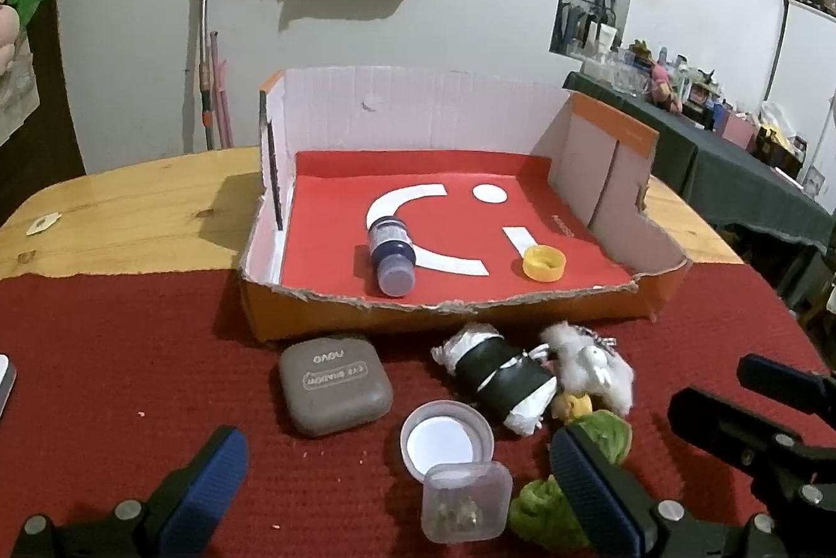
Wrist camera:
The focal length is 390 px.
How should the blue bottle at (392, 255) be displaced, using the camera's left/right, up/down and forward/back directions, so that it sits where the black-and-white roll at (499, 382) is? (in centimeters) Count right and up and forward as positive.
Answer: (5.1, -6.6, -4.6)
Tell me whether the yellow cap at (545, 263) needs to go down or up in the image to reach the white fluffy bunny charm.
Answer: down
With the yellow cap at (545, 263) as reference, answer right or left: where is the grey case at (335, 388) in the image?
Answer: left
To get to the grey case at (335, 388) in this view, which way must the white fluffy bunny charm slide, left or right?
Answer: left
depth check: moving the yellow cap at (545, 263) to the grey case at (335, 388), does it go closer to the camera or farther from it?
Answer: closer
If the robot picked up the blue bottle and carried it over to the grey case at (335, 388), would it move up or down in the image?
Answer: down
